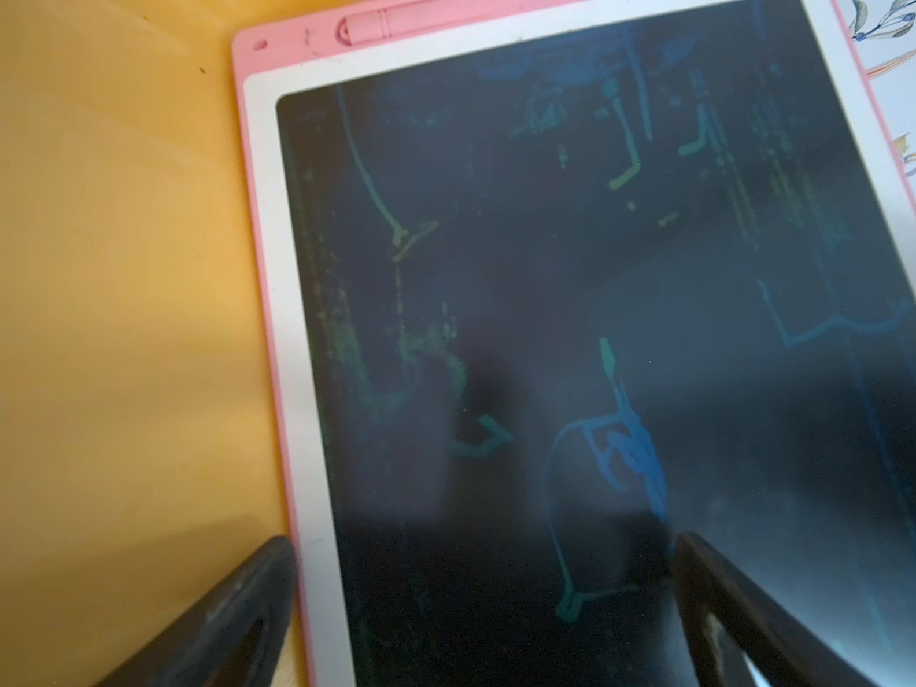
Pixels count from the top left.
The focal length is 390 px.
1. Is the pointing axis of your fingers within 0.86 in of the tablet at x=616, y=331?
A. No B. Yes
A
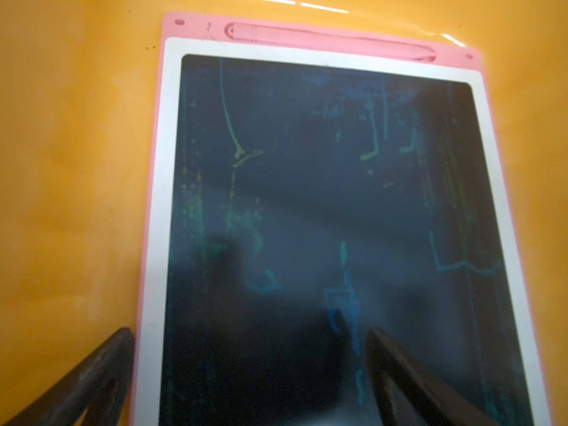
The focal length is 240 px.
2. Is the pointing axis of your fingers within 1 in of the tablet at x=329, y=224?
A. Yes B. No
B
